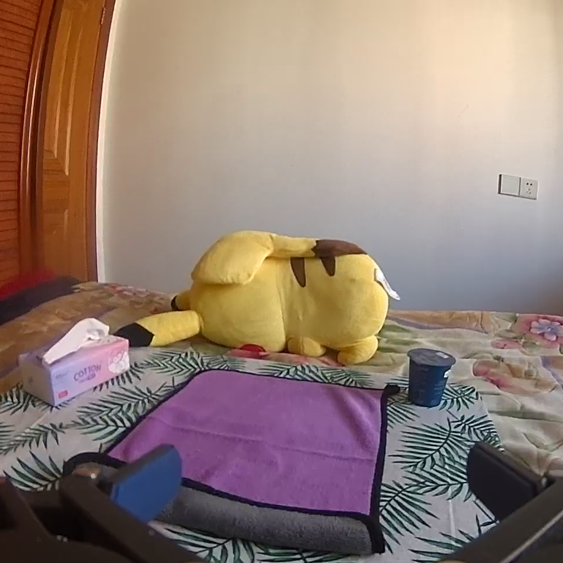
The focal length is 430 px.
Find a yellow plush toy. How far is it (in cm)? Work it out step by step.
Location: (276, 293)
Edges: (254, 344), (264, 232)
Span in the image = √((264 − 254)² + (344 − 232)²) = 112 px
True span ≈ 21.0 cm
Distance = focal length × true span ÷ span in the image = 430 × 21.0 ÷ 112 = 80.6 cm
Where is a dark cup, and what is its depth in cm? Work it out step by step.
Location: (429, 366)
Edges: (431, 349), (431, 406)
Span in the image = 406 − 349 = 57 px
True span ≈ 7.9 cm
Distance = focal length × true span ÷ span in the image = 430 × 7.9 ÷ 57 = 59.6 cm
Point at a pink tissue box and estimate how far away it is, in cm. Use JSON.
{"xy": [95, 364], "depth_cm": 53.6}
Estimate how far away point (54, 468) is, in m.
0.364
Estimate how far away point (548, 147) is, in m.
1.466
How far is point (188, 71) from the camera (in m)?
1.575
